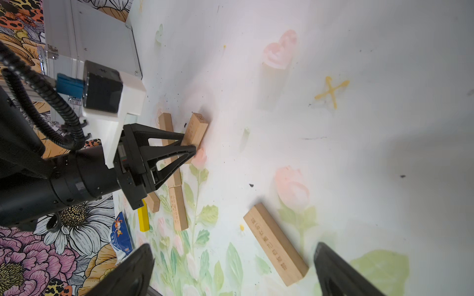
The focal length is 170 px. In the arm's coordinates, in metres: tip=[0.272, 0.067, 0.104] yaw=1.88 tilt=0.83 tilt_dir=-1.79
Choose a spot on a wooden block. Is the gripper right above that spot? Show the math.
Wooden block: pixel (288, 263)
Going straight down, the gripper lands at: (301, 203)
Offset right in the picture: about -0.003 m
Offset up in the picture: about -0.053 m
Picture right, in the arm's axes = (cos(yaw), sin(yaw)) = (cos(1.88), sin(1.88)) = (-0.304, 0.953)
Picture up, in the arm's axes = (-sin(yaw), cos(yaw)) = (-0.953, -0.304)
Move = offset right * picture right + offset up * picture up = -0.003 * (-0.304, 0.953) + (-0.053) * (-0.953, -0.304) = (0.051, 0.013) m
Target = tip + move = (0.272, 0.067) + (0.051, 0.013) = (0.323, 0.080) m
Distance to move = sqrt(0.051^2 + 0.013^2) = 0.053 m
Lined up (within 0.02 m)? 0.053 >= 0.02, so no
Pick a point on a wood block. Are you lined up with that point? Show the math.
Wood block: pixel (152, 200)
Going straight down, the gripper lands at: (301, 203)
Offset right in the picture: about -0.330 m
Offset up in the picture: about -0.072 m
Picture right, in the arm's axes = (cos(yaw), sin(yaw)) = (cos(1.88), sin(1.88)) = (-0.304, 0.953)
Picture up, in the arm's axes = (-sin(yaw), cos(yaw)) = (-0.953, -0.304)
Move = offset right * picture right + offset up * picture up = -0.330 * (-0.304, 0.953) + (-0.072) * (-0.953, -0.304) = (0.169, -0.293) m
Target = tip + move = (0.272, 0.067) + (0.169, -0.293) = (0.441, -0.226) m
Distance to move = sqrt(0.169^2 + (-0.293)^2) = 0.338 m
Lined up (within 0.02 m)? 0.338 >= 0.02, so no
